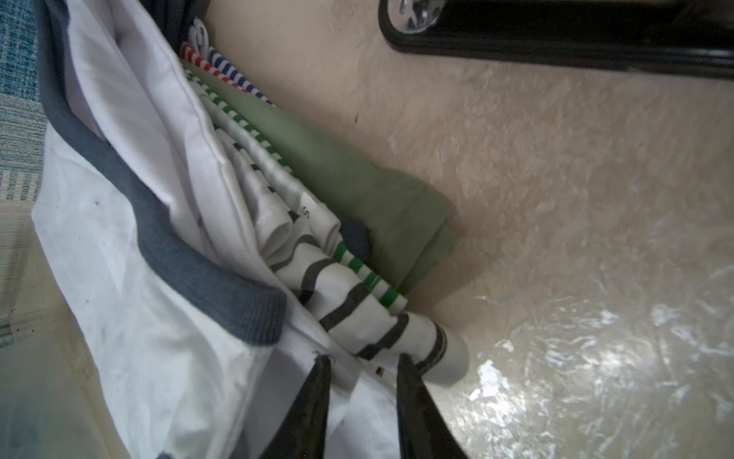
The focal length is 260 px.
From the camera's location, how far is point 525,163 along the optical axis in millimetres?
110

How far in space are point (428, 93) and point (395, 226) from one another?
0.213ft

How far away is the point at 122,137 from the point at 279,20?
0.375 ft

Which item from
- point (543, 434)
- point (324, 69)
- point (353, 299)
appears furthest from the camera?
point (324, 69)

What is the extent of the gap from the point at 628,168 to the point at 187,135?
0.19m

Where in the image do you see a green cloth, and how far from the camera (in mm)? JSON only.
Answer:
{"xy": [357, 179], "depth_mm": 124}

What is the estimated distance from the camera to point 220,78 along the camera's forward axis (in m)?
0.17

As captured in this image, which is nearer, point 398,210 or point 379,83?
point 398,210

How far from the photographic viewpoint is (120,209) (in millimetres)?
142

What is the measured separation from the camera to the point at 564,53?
0.320 feet

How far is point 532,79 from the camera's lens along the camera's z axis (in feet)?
0.35

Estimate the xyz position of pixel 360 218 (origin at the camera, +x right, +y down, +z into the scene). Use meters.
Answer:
(-0.001, -0.004, 0.120)

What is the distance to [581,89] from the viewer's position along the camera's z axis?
100 millimetres

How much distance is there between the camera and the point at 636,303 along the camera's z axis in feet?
0.32

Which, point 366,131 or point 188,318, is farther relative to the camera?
point 366,131

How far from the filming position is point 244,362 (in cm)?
8.7

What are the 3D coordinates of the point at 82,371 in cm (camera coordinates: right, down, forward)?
(-41.6, 20.0, 38.1)

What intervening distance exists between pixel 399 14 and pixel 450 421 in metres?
0.19
